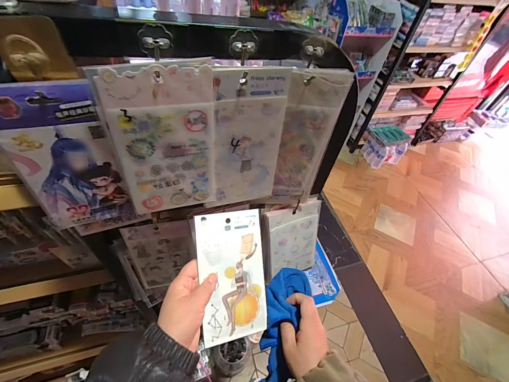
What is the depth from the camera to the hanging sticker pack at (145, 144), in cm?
27.5
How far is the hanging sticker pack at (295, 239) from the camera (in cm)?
49.0
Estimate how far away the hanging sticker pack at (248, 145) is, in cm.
31.0
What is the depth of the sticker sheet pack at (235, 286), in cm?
37.7
